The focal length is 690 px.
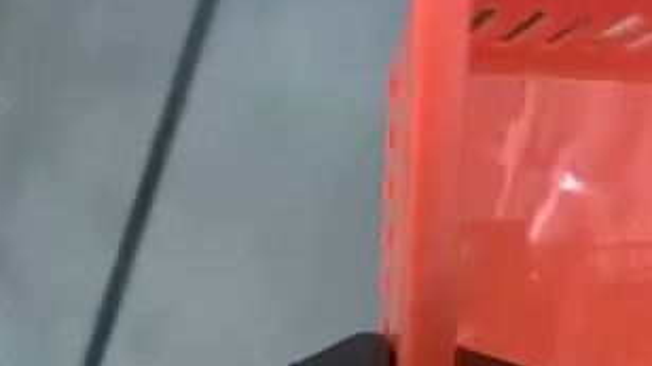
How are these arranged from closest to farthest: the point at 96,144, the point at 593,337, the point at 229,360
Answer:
1. the point at 593,337
2. the point at 229,360
3. the point at 96,144

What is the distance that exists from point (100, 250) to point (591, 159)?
1.817 metres

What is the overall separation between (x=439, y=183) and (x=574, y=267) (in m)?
0.155

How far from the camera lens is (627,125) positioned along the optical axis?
21.8 centimetres

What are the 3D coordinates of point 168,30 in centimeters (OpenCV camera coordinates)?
(-43.3, -41.3, 192.2)

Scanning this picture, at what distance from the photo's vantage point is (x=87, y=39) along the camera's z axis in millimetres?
2103

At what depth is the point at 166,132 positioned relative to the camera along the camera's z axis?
73.48 inches

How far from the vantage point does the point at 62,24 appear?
2.190 meters

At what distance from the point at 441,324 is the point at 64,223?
6.770 feet

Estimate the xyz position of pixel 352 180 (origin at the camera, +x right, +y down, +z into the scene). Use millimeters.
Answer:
(58, -2, 1536)

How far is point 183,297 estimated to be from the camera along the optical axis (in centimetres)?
170.9

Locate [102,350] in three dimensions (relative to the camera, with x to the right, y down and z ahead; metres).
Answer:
(-0.604, 0.451, 1.813)

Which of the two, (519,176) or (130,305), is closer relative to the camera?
(519,176)

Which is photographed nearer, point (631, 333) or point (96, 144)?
point (631, 333)

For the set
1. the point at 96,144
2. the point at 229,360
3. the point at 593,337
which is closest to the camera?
the point at 593,337

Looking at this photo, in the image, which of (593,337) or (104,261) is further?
(104,261)

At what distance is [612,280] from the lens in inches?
8.39

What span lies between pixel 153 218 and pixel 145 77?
406 mm

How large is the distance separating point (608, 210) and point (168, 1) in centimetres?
188.5

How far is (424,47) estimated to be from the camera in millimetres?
75

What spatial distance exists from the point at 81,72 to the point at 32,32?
321 mm

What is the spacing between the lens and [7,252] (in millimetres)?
2095

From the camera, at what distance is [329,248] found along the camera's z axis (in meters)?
1.526
